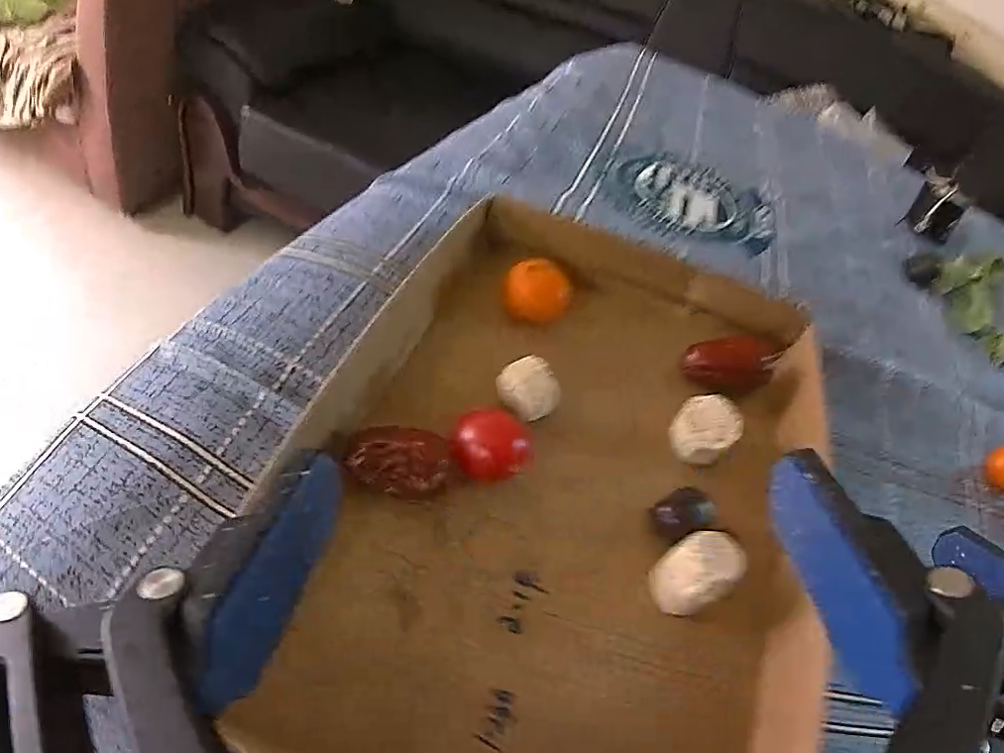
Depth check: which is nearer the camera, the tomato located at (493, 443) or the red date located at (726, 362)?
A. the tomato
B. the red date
A
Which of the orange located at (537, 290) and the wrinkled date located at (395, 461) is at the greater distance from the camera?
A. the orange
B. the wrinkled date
A
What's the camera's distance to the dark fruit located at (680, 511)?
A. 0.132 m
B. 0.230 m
B
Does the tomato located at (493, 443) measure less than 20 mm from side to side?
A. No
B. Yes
A
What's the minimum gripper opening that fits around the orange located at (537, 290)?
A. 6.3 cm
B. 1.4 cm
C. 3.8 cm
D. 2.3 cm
C
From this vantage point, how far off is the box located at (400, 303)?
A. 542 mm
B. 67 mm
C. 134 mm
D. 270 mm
D
